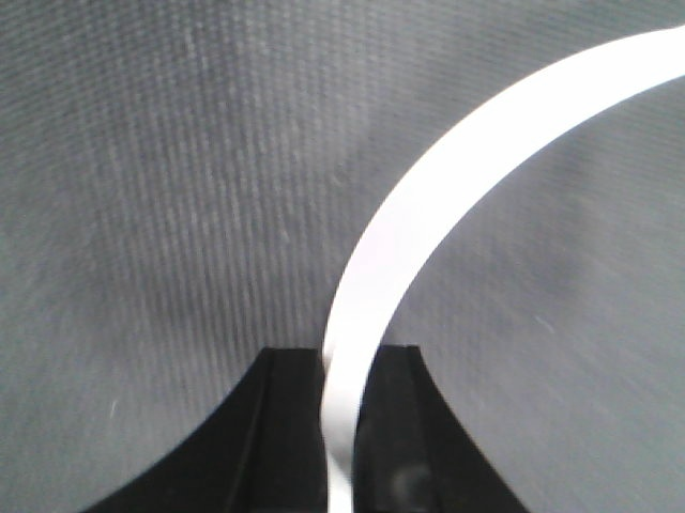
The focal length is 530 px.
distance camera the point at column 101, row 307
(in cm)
12.8

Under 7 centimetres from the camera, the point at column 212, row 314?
No

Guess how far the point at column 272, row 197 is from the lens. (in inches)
4.7

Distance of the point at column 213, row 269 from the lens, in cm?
12.5

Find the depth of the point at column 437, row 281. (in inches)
5.0

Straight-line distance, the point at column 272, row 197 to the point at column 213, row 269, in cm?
2.3

